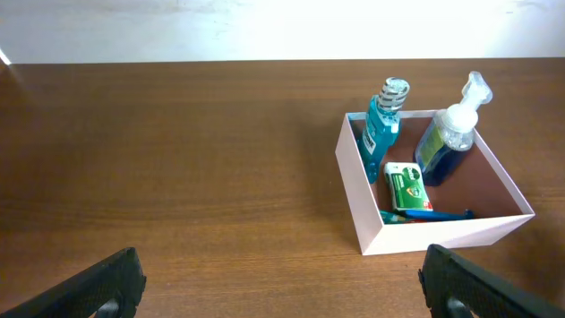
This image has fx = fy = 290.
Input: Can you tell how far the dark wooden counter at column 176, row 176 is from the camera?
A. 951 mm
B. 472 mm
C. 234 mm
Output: B
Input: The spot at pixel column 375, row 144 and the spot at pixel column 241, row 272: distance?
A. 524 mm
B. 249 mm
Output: B
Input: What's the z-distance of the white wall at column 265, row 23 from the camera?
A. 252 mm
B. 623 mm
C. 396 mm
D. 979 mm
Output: B
